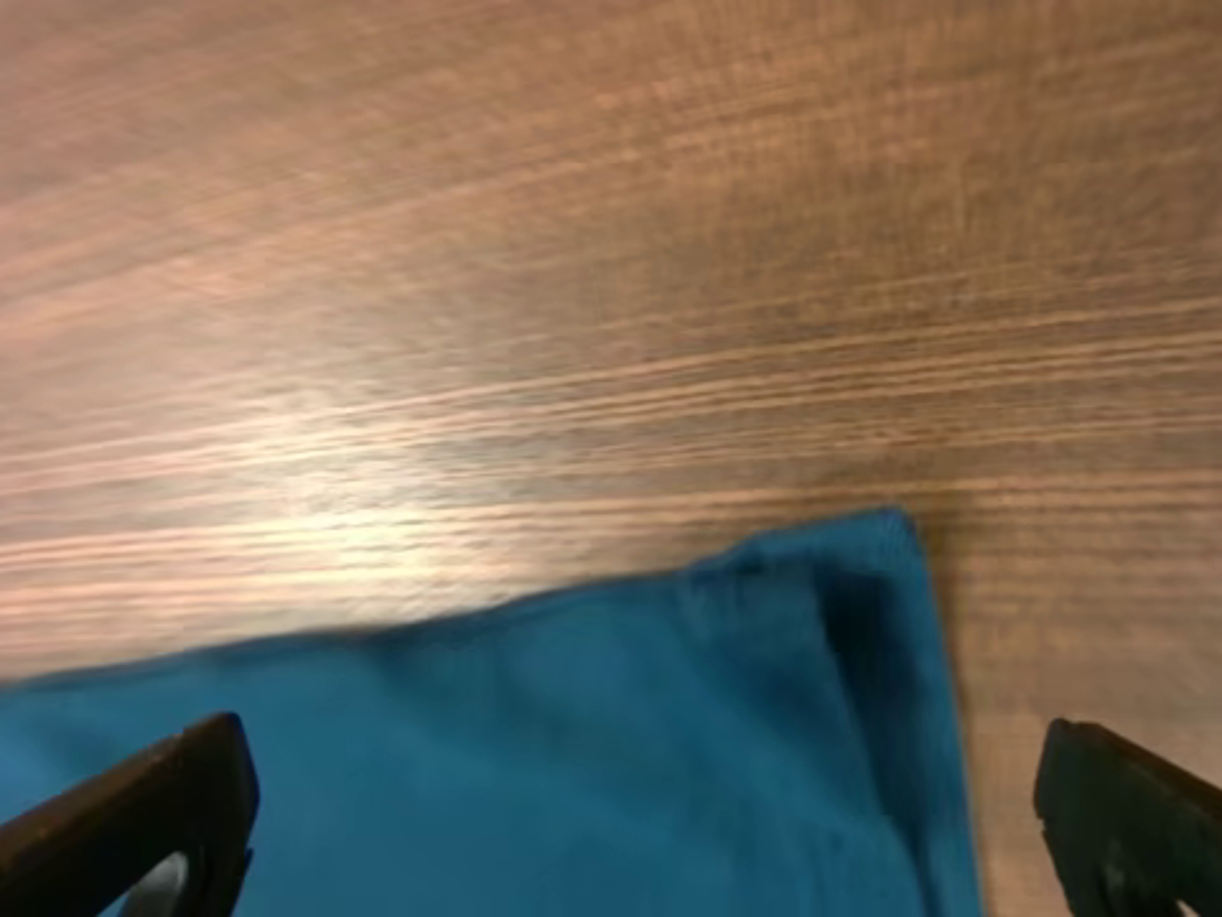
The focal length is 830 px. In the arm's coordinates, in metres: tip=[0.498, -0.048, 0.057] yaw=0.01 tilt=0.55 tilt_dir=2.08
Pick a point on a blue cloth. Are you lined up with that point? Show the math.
Blue cloth: at (658, 742)
Where the gripper would land: (760, 655)
Gap right in the picture ≈ -0.021 m
Gap up in the picture ≈ -0.019 m
Picture right, in the arm's axes = (cos(yaw), sin(yaw)) = (cos(0.01), sin(0.01)) = (1.000, 0.010)
Picture up, in the arm's axes = (-sin(yaw), cos(yaw)) = (-0.010, 1.000)
Move = gap right · picture right + gap up · picture up = -0.021 · (1.000, 0.010) + (-0.019) · (-0.010, 1.000) = (-0.021, -0.019) m
Goal = tip + move = (0.498, -0.048) + (-0.021, -0.019) = (0.477, -0.067) m
Length of the move = √((-0.021)² + (-0.019)²) = 0.028 m
Lined up (within 0.02 m)? 0.028 ≥ 0.02, so no
